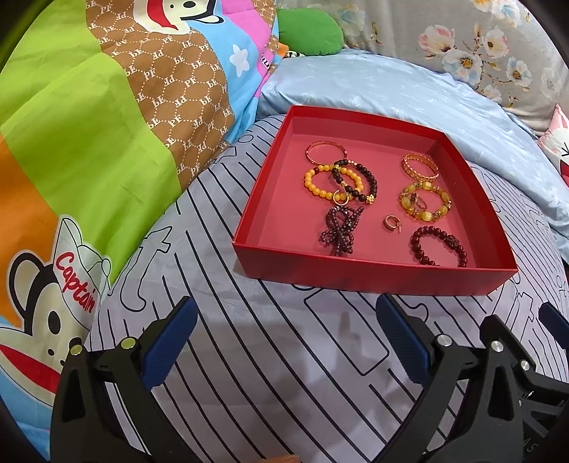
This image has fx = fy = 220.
Please report the distance between the lens and the shallow red box seen at <355, 272>.
A. 25.5 cm
B. 13.6 cm
Answer: B
Can you tell me which is farther away, the surface at <146, 312> or the surface at <299, 141>?
A. the surface at <299, 141>
B. the surface at <146, 312>
Answer: A
How far is the surface at <267, 400> from me, looking through this camera?
A. 6.3 cm
B. 11.8 cm
Answer: B
What's the range from the camera to the surface at <344, 334>?
A. 14.4 cm
B. 8.0 cm
Answer: A
camera to the surface at <234, 205> distance pls
A. 22.4 cm
B. 37.8 cm
C. 13.3 cm
Answer: A
If you measured straight from the shallow red box seen at <355, 272> to the surface at <234, 205> with a ruler, what would you get?
A. 27.8 cm
B. 7.3 cm
C. 14.3 cm
D. 3.7 cm
Answer: C
i need the depth for the surface at <166, 98>
A. 9.2 cm
B. 13.8 cm
C. 20.7 cm
D. 31.1 cm
Answer: C
What's the z-distance of the surface at <179, 159> from the camera?
A. 13.4 cm
B. 38.6 cm
C. 7.9 cm
D. 22.8 cm
Answer: D
